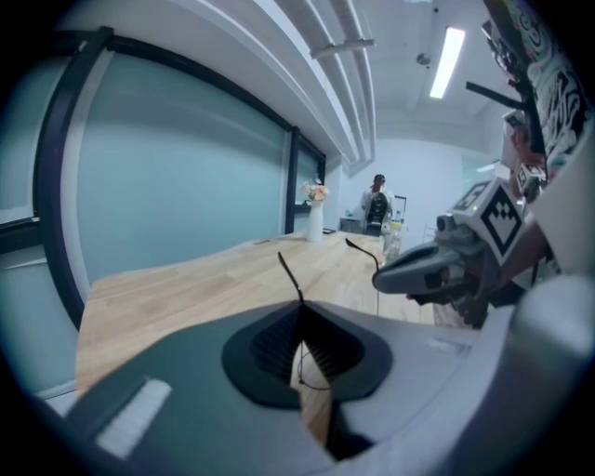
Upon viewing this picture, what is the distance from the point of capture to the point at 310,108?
3.209 feet

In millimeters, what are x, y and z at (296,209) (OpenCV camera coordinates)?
(-38, -295, 1677)

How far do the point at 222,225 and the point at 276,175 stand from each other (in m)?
0.720

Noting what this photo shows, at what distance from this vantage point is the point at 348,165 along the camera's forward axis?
8.628 feet

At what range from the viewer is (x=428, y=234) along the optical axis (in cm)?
232.3

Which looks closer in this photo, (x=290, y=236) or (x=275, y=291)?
(x=275, y=291)

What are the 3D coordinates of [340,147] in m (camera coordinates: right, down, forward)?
(0.638, -1.338, 1.923)

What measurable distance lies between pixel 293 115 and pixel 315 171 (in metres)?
1.027

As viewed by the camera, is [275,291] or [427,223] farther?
[427,223]

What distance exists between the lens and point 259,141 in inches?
40.49

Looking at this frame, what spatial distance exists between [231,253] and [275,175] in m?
0.989

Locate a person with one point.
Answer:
(378, 181)

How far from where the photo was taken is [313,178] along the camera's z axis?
6.692 ft

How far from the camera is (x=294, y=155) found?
1337 millimetres

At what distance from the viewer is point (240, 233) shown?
3.448 ft

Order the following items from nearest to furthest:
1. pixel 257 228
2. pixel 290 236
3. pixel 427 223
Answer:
1. pixel 290 236
2. pixel 257 228
3. pixel 427 223

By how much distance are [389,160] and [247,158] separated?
2.958 metres

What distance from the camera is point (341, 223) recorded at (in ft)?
8.599
